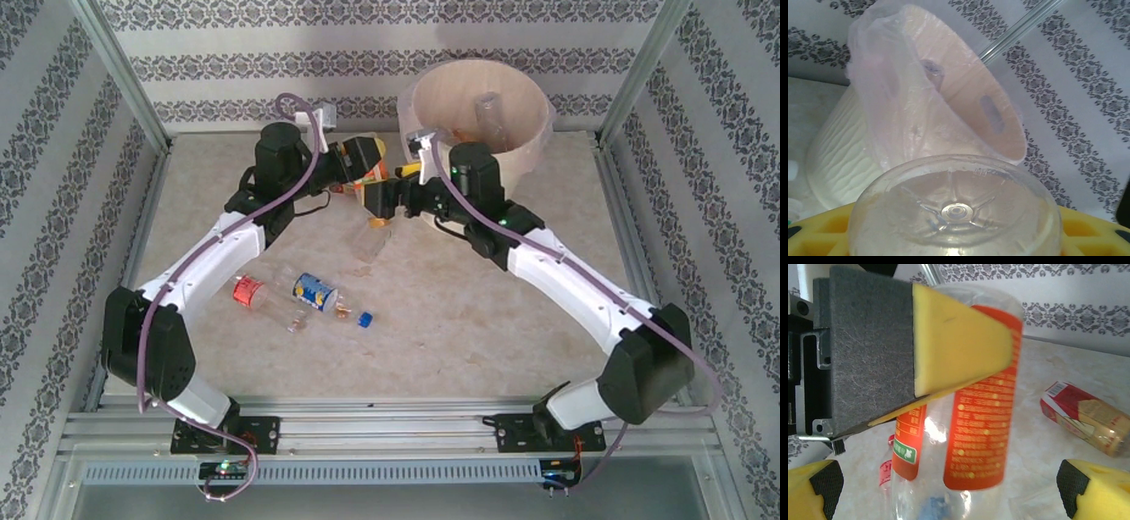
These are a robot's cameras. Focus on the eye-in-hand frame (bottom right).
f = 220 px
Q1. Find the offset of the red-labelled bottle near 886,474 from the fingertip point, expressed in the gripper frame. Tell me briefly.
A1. It's 120 mm left, 262 mm down and 240 mm forward.

